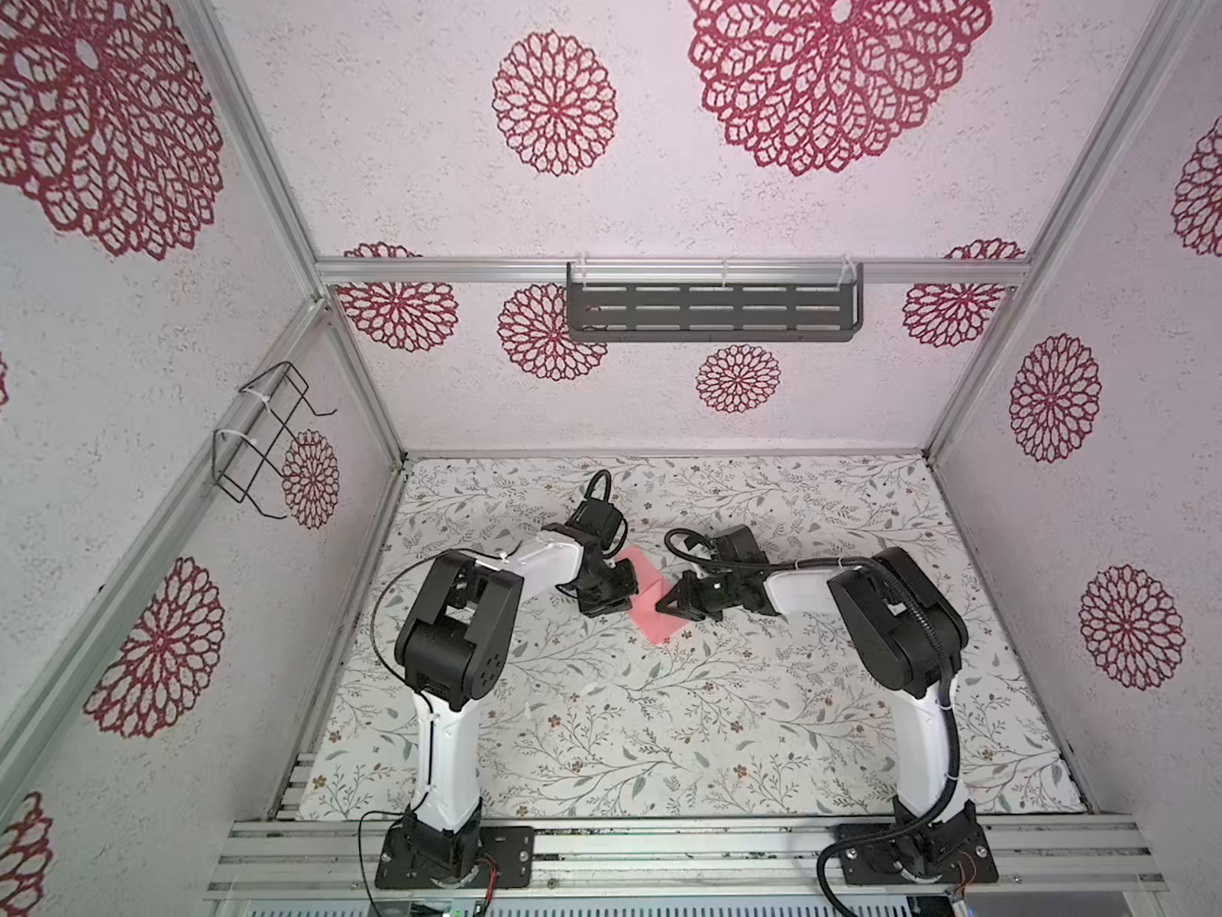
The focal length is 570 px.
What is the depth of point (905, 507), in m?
1.159
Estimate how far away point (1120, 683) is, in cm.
81.0
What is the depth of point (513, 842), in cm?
76.2
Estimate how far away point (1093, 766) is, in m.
0.862
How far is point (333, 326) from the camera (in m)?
1.002
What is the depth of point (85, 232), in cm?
57.2
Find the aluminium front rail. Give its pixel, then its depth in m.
(261, 857), 0.766 m
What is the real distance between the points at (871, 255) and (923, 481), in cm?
48.6
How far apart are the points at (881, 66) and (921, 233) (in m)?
0.257
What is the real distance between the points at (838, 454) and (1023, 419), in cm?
34.7
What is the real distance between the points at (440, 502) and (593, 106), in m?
0.745
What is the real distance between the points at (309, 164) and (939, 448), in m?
1.269
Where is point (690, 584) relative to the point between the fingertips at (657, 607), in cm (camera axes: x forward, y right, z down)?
-8.3, 4.9, -5.0
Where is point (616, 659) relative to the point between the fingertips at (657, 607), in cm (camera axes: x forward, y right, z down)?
-6.0, -7.0, 7.7
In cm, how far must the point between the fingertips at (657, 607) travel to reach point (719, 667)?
14.9
